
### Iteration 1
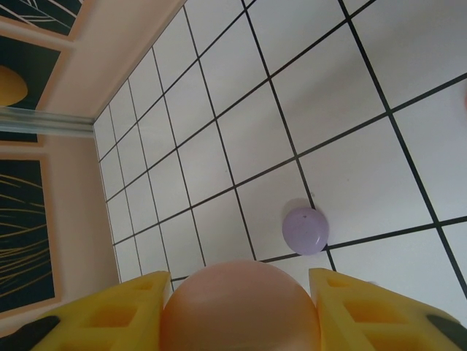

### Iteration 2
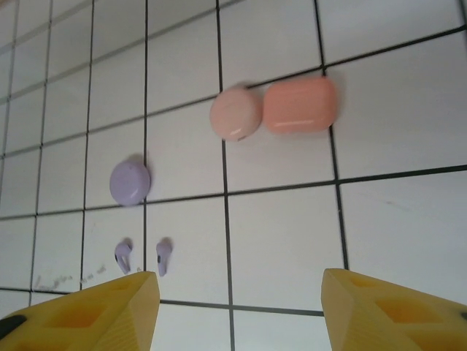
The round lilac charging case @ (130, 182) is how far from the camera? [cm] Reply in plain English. In this image, the depth of the round lilac charging case @ (130, 182) is roughly 30.2 centimetres.
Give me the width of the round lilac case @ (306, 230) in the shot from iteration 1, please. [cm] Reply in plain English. The real-world width of the round lilac case @ (306, 230) in the shot from iteration 1 is close to 4.6 centimetres.
